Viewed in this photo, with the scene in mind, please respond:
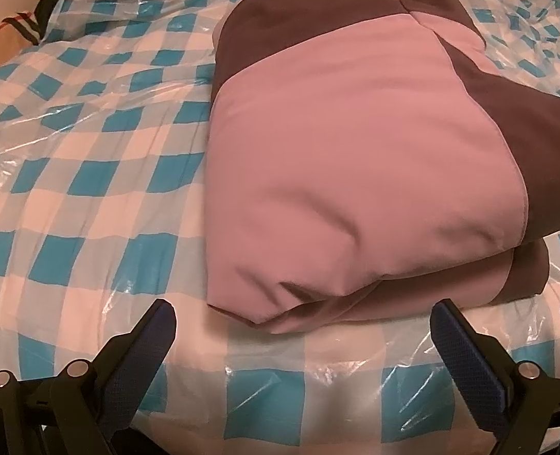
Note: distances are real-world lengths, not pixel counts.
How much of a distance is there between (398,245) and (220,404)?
0.17 m

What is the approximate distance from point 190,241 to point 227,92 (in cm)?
13.3

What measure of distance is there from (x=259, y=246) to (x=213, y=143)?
9.7cm

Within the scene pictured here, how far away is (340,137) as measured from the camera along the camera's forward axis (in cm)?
16.1

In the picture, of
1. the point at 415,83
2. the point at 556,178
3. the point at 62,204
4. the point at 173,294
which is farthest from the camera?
the point at 62,204

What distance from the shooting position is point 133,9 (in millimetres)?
549

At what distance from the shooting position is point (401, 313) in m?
0.22

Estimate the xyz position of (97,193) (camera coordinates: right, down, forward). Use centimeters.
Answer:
(-21.1, -3.7, 32.3)

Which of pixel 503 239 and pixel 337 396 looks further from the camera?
pixel 337 396

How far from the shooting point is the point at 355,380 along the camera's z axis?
206 mm

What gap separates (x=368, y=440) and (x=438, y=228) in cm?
16.0

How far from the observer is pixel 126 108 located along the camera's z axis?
421mm

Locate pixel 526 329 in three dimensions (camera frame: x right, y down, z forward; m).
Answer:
(0.212, 0.092, 0.206)

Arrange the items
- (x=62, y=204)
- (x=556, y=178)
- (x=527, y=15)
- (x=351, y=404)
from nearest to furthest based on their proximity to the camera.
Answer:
(x=556, y=178), (x=351, y=404), (x=62, y=204), (x=527, y=15)

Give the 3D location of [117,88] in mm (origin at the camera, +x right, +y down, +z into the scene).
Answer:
(-283, -233, 460)

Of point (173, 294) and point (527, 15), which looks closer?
point (173, 294)

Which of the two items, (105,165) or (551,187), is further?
(105,165)

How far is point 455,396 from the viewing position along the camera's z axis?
191 mm

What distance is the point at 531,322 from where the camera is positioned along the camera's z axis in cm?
20.8

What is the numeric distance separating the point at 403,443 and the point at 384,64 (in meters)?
0.26

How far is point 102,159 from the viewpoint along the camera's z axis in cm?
35.6

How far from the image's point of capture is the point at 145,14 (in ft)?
1.85

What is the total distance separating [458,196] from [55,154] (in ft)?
1.55
